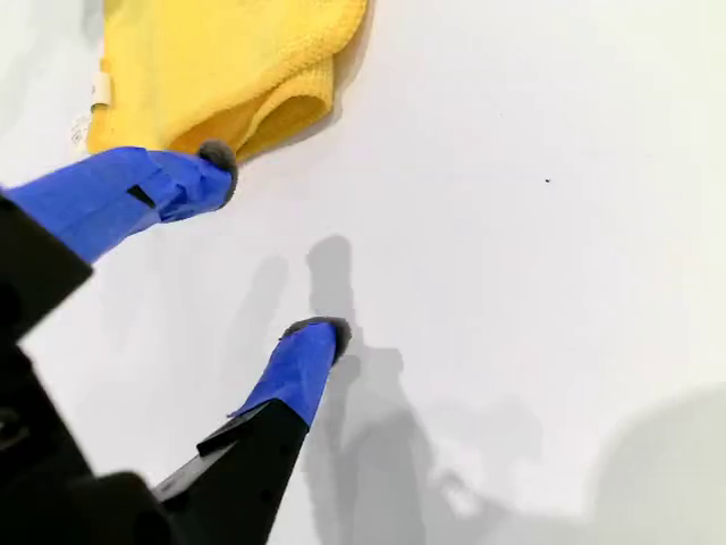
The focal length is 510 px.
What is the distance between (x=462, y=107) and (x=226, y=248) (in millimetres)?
116

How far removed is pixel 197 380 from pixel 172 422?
0.081 ft

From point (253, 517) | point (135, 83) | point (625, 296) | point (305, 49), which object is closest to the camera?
point (253, 517)

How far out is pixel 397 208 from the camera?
17.0 cm

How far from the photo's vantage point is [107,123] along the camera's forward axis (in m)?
0.271

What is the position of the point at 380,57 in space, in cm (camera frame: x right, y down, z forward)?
(0.5, -7.5, 18.0)

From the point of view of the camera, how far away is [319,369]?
120 mm

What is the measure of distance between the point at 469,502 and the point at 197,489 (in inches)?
3.58

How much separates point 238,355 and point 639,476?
14.5cm

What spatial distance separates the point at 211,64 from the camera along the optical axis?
205 millimetres

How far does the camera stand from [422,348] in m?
0.158

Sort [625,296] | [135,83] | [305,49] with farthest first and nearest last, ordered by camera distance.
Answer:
[135,83], [305,49], [625,296]

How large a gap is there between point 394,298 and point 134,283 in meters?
0.156

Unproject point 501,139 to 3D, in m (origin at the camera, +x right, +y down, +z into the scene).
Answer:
(0.040, -0.039, 0.151)

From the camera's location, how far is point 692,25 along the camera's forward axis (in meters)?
0.126

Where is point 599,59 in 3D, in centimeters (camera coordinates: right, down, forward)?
(6.2, -5.7, 13.8)

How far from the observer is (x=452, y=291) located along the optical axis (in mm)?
155

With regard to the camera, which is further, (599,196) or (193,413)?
(193,413)

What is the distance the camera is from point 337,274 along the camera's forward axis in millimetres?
182

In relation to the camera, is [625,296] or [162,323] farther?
[162,323]

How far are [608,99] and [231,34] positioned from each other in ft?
0.460

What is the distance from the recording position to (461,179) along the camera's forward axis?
15.7cm

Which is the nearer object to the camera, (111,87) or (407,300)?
(407,300)
